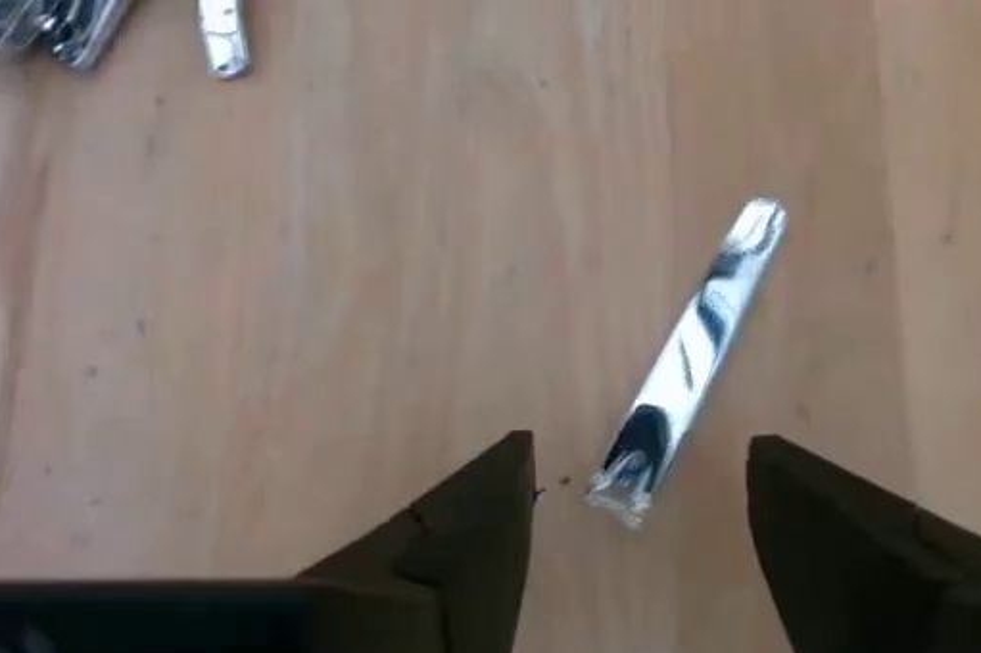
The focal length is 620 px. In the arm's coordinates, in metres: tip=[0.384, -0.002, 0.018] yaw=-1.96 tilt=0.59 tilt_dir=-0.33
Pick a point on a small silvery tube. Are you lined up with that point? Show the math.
Small silvery tube: at (699, 346)
Going straight down, the gripper lands at: (632, 459)
Error right in the image ≈ 0.015 m
Error up in the image ≈ 0.024 m
Image right, in the arm's axes = (cos(yaw), sin(yaw)) = (cos(-1.96), sin(-1.96)) = (-0.379, -0.925)
Image up, in the arm's axes = (-sin(yaw), cos(yaw)) = (0.925, -0.379)
Move = error right × image right + error up × image up = 0.015 × (-0.379, -0.925) + 0.024 × (0.925, -0.379) = (0.017, -0.023) m
Target = tip + move = (0.384, -0.002) + (0.017, -0.023) = (0.401, -0.025) m
Length of the move = √(0.017² + (-0.023)²) = 0.029 m
Lined up (within 0.02 m)? 0.029 ≥ 0.02, so no
